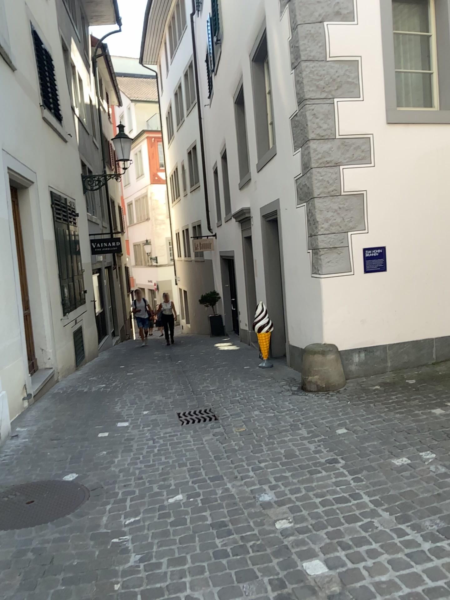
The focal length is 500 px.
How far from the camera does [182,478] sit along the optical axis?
135 inches

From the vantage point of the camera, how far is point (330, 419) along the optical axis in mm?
4332

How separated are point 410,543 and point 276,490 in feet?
3.00

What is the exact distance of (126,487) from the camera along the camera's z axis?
3.37 meters

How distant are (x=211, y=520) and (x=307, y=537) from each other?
562 millimetres

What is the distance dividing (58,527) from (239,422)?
6.59 feet

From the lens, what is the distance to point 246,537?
261cm

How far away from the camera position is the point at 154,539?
2.68 meters

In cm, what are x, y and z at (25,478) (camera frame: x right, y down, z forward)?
(-145, 130, 362)

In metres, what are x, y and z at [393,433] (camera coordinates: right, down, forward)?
(1.28, 1.03, 3.82)

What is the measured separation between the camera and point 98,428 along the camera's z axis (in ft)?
15.2

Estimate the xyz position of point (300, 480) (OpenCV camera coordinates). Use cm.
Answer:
(47, 117, 321)

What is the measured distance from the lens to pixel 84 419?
16.2 ft

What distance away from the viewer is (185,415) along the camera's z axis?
4875mm

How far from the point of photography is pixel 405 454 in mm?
3402
